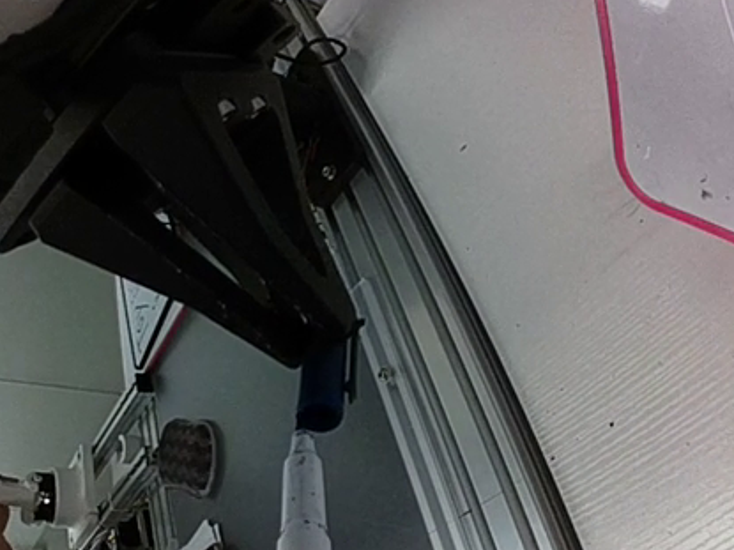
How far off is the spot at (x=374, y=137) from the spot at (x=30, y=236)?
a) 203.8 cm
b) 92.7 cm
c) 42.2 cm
c) 42.2 cm
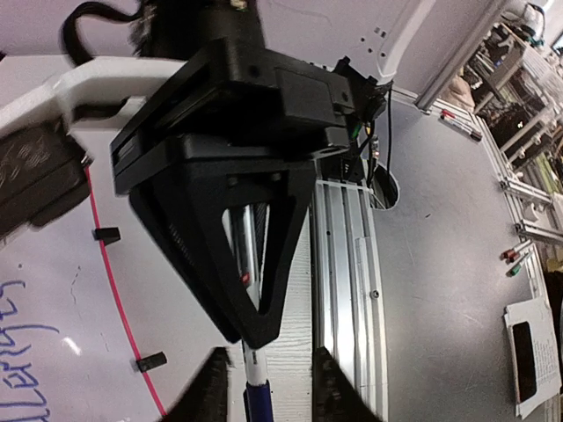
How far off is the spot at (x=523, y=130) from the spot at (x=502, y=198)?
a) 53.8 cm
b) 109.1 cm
b) 109.1 cm
